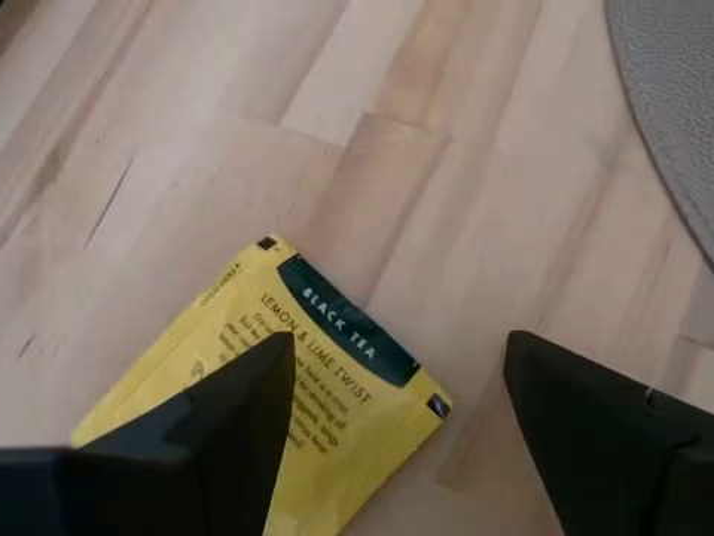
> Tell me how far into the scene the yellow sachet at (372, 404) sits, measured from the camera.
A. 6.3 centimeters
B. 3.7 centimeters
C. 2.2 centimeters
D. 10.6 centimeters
D
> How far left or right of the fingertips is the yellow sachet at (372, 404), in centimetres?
left 0.8 centimeters
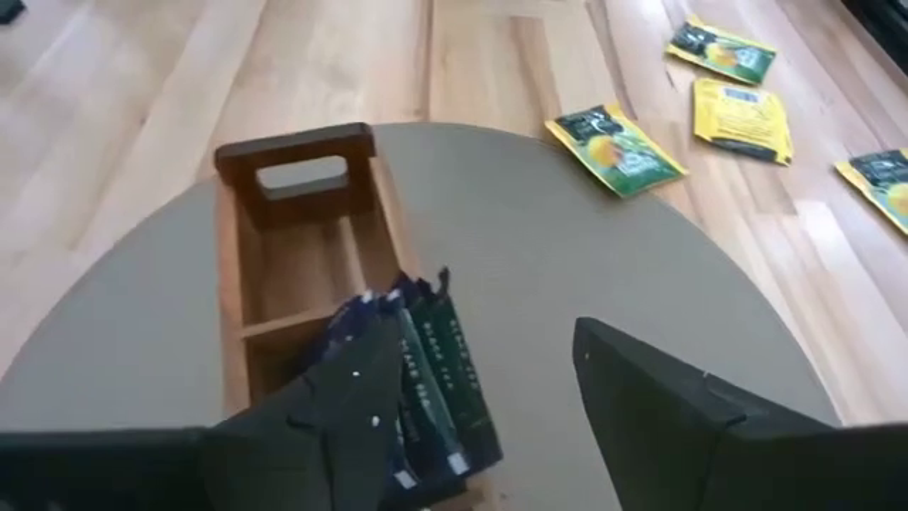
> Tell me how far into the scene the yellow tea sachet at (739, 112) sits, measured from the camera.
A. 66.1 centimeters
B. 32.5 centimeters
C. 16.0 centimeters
B
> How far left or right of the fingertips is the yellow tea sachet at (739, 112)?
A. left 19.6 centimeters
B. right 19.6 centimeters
B
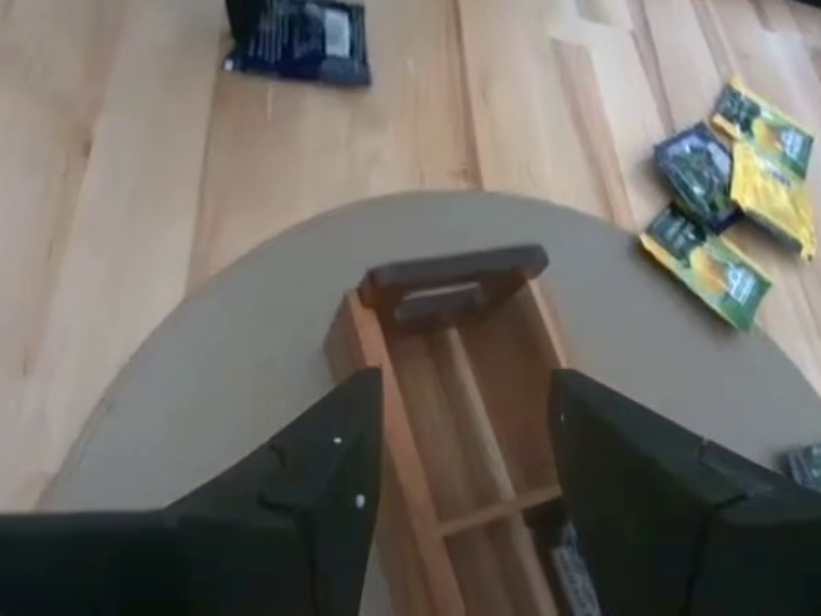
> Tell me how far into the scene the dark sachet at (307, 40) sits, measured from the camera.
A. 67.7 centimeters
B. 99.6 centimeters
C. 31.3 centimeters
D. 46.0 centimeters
C
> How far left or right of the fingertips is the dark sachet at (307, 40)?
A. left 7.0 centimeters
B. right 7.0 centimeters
A
